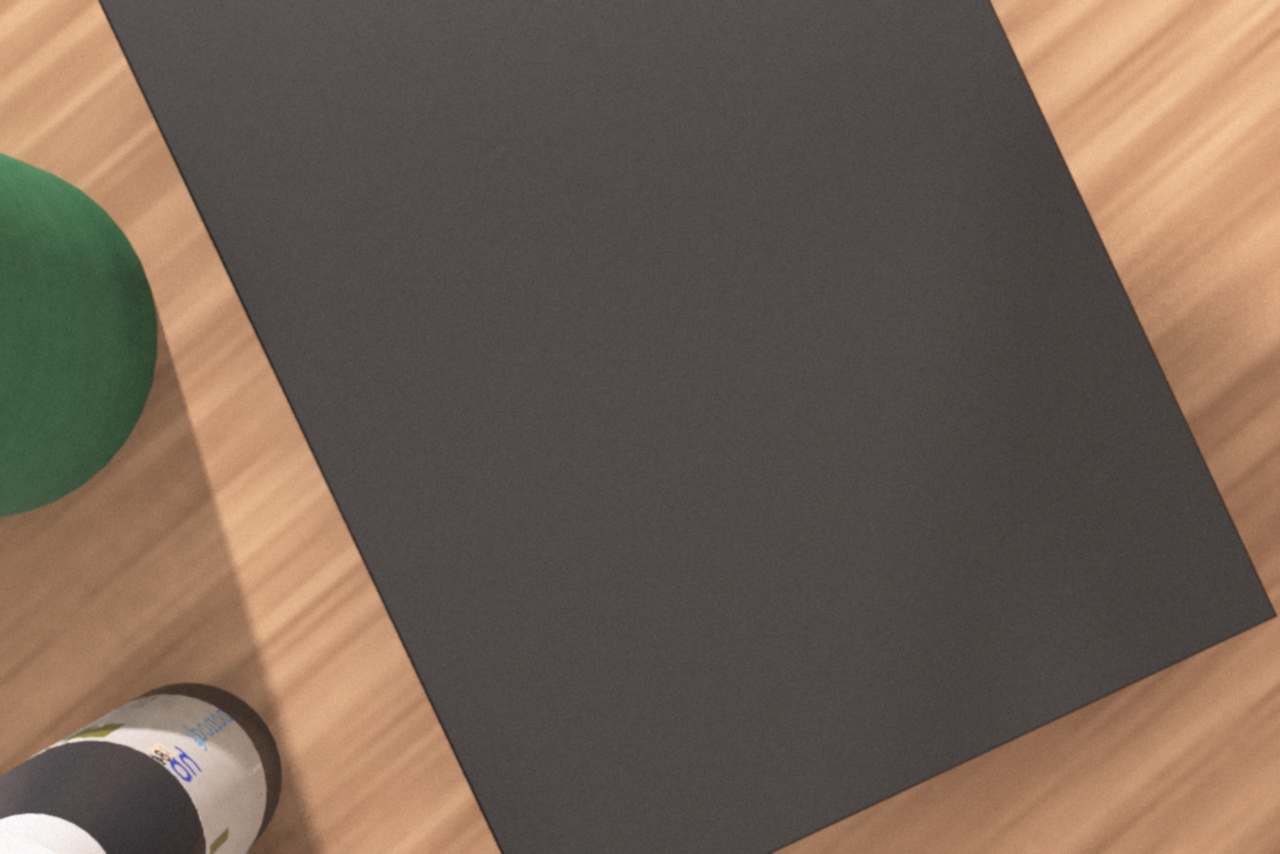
Operator: how far is pixel [1092, 555] from pixel [773, 56] in real life
Robot: 122 mm.
Operator: How far back from the lens is pixel [513, 322]?
Robot: 312 mm.
Operator: 220 mm: is pixel [1092, 555] farther than that from the camera?
Robot: Yes.
Operator: Is pixel [773, 56] nearer than 730 mm to the camera or not?
Robot: Yes.
Operator: I'd like the distance from the camera to pixel [715, 482].
Robot: 313 mm.
